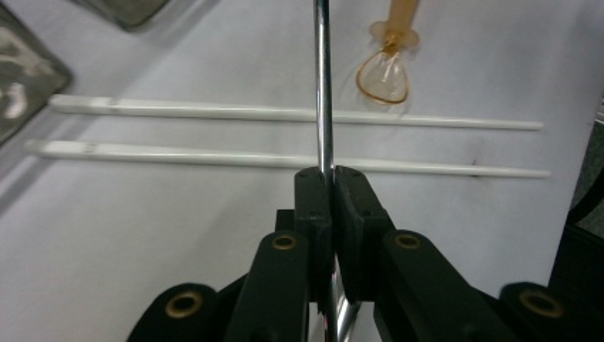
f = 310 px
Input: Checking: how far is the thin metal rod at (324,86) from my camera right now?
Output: about 10.1 cm
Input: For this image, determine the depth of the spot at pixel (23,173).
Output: about 14.4 cm
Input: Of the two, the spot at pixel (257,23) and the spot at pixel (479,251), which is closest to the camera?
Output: the spot at pixel (479,251)
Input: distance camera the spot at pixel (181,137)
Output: about 15.3 cm
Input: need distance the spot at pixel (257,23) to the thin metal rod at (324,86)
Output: about 10.4 cm
